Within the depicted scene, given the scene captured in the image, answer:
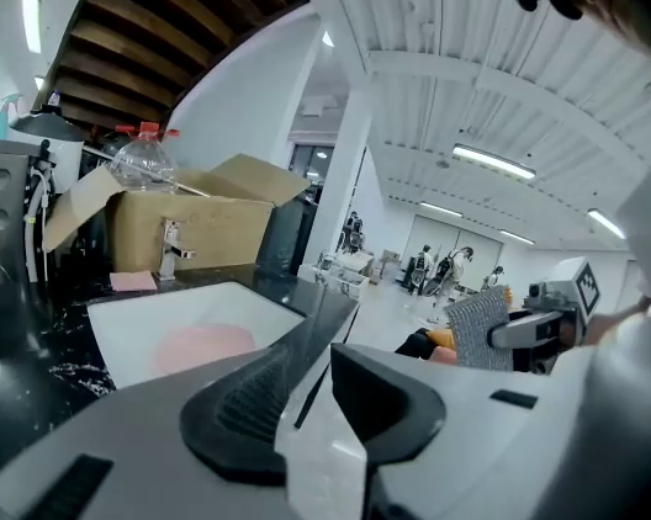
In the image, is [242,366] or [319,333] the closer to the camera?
[242,366]

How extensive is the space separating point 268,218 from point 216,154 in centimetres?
89.9

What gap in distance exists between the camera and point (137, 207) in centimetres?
31.8

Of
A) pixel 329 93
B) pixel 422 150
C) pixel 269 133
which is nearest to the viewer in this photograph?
pixel 269 133

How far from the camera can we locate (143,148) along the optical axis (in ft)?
1.220

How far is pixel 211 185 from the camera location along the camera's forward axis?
882 millimetres

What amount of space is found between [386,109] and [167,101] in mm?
2612

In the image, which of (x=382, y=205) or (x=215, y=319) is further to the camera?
(x=382, y=205)

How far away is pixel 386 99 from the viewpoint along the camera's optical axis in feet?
6.097

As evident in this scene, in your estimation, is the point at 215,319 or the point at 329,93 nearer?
the point at 215,319

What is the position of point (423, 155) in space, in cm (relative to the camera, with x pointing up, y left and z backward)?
(185.9, -181.7, -295.0)

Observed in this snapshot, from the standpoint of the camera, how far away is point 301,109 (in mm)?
2700

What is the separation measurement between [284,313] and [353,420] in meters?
0.462

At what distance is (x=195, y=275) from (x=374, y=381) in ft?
2.042

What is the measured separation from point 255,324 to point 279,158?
1.015 meters

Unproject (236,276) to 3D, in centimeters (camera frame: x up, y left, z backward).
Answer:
(-6.3, 32.2, -62.6)

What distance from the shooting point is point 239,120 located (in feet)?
3.416

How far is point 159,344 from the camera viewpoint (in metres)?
0.232

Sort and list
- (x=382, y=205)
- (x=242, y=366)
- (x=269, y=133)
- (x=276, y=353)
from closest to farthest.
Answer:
(x=242, y=366)
(x=276, y=353)
(x=269, y=133)
(x=382, y=205)

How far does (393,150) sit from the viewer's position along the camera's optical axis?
3136 millimetres

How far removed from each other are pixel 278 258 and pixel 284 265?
0.396 feet

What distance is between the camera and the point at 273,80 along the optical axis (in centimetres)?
93.5

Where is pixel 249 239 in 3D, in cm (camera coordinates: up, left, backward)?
(8.4, 31.6, -73.6)
